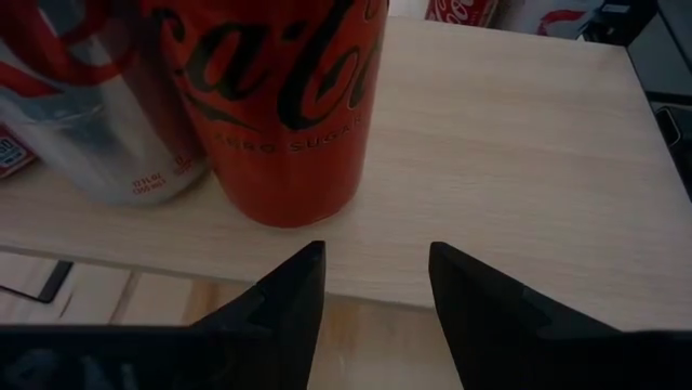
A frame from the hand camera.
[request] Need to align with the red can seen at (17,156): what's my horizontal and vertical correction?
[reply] Left: 6.1 inches, up: 0.8 inches.
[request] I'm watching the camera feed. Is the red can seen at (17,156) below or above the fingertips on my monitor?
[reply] Above.
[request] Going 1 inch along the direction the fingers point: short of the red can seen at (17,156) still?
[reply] Yes.
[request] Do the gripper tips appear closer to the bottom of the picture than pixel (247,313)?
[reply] No.
